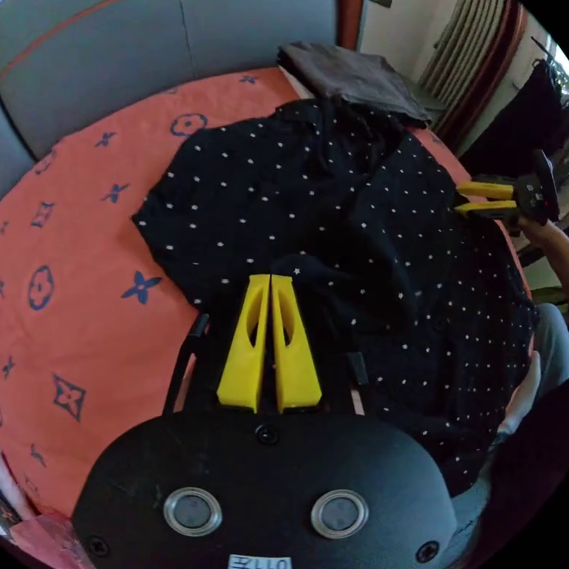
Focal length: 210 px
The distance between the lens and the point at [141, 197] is 9.2 in.
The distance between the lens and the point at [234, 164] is 9.5 in.
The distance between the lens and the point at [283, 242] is 8.9 in.
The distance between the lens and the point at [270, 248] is 8.8 in.
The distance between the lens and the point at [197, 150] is 8.8 in.
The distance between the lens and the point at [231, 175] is 9.4 in.
